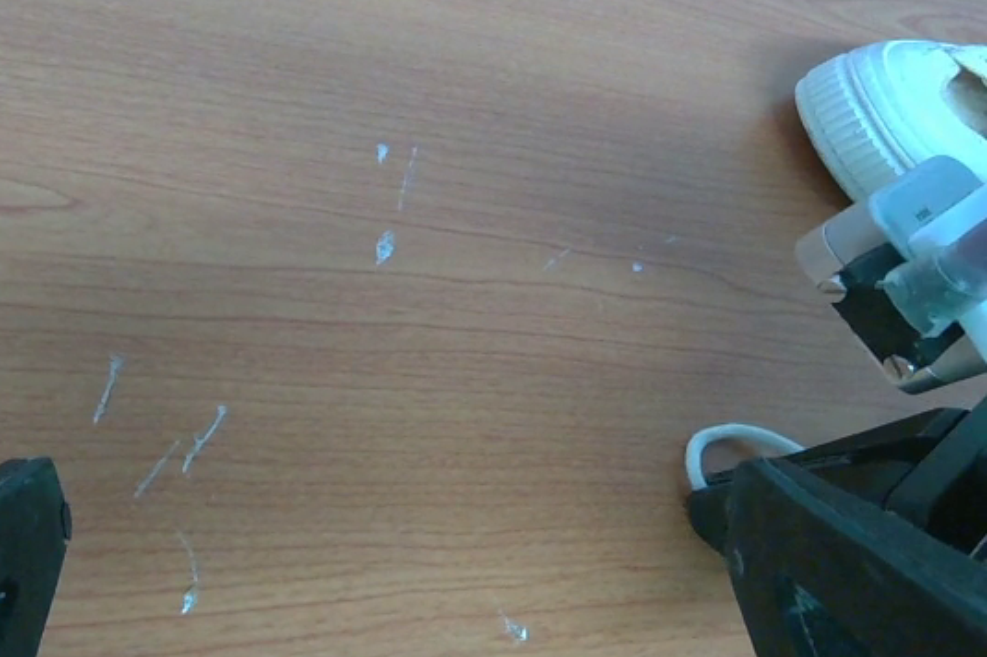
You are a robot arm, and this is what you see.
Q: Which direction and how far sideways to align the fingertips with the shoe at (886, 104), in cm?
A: 20.4 cm to the right, more or less.
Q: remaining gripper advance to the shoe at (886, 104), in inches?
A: Approx. 8.8 in.
